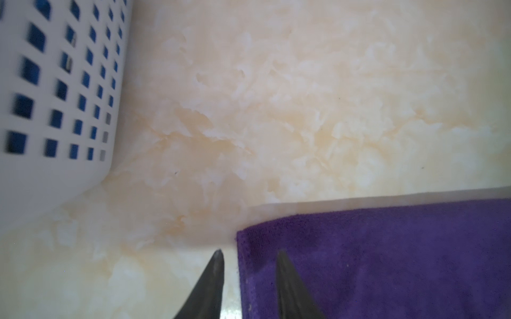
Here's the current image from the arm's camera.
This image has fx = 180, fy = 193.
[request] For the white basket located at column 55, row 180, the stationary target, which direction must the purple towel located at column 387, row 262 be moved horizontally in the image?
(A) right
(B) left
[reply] (B) left
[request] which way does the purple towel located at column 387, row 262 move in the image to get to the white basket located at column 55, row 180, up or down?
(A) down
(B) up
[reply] (B) up
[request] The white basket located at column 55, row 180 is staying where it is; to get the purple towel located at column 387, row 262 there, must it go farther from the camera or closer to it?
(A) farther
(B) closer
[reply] (B) closer
